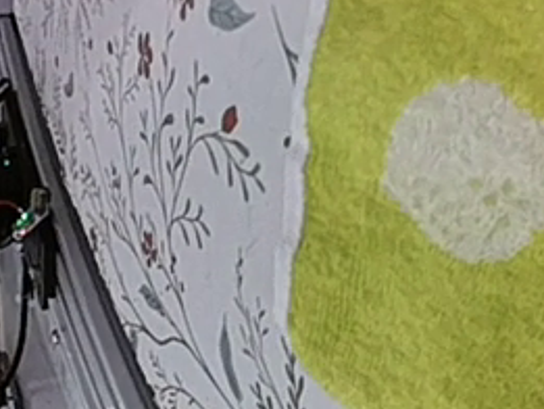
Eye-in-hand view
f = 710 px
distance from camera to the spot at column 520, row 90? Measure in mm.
I'd estimate 96 mm.
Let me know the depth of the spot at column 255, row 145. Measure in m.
Looks like 0.200 m.
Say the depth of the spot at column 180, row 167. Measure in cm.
About 25.3 cm from the camera.
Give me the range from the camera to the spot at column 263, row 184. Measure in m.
Its depth is about 0.197 m.
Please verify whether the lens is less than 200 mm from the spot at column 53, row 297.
Nope.
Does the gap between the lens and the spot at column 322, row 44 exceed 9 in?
Nope.
